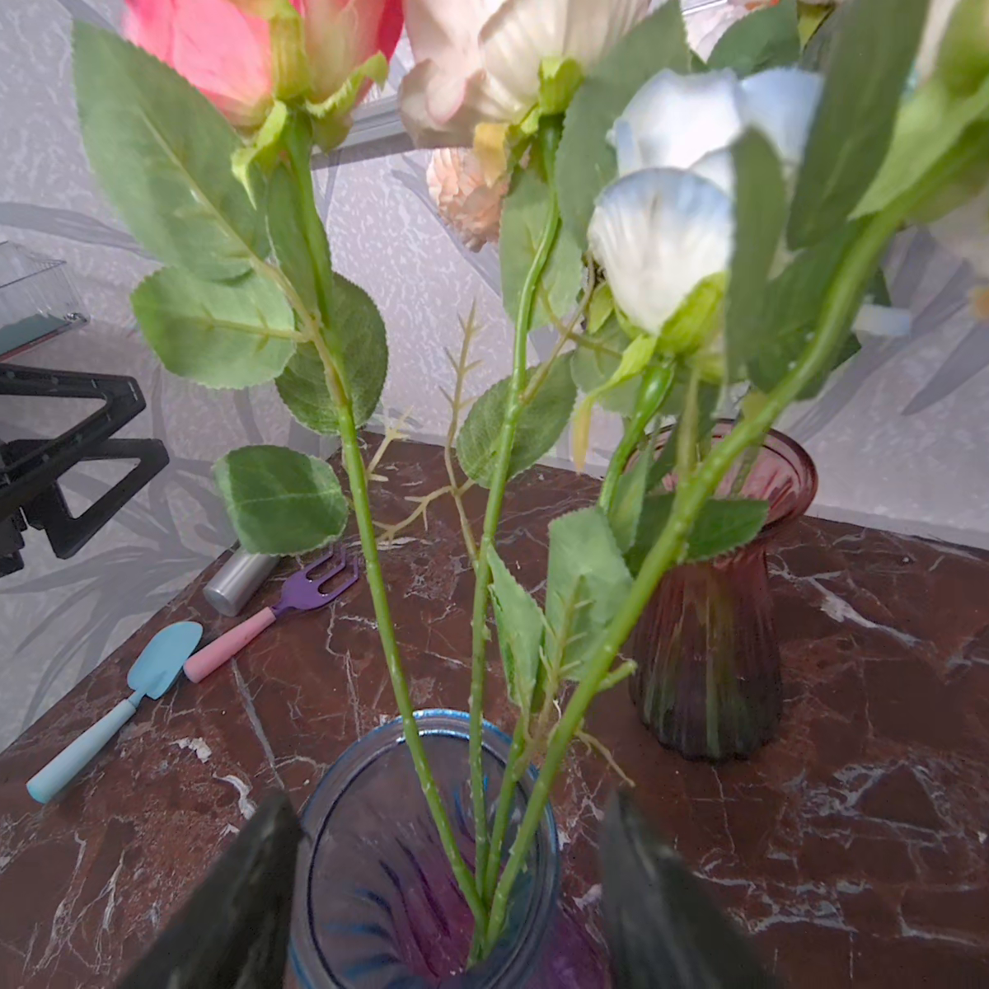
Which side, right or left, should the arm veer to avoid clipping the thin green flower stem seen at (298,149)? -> Right
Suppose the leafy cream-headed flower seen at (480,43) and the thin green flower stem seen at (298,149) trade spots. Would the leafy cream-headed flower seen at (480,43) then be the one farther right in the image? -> No
